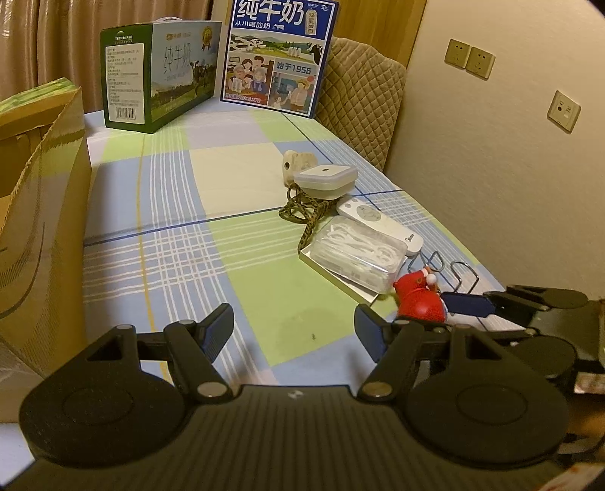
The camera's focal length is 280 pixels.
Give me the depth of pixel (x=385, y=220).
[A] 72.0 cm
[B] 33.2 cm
[B]
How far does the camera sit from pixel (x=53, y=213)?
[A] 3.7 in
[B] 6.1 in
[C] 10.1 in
[B]
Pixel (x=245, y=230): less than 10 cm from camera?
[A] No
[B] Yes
[A]
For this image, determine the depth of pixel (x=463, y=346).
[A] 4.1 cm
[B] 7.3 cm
[B]
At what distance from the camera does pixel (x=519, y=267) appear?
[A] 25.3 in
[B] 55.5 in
[A]
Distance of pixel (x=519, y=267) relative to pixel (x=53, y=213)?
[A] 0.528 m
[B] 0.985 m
[B]
